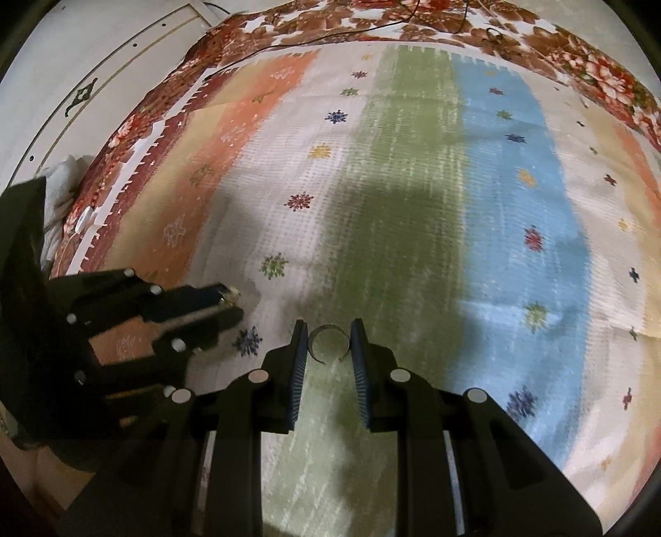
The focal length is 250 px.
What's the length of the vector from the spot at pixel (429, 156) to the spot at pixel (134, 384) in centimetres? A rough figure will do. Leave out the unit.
26
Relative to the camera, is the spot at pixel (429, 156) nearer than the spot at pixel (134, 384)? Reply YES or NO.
NO.
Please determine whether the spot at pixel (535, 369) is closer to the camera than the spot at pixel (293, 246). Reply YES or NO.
YES.
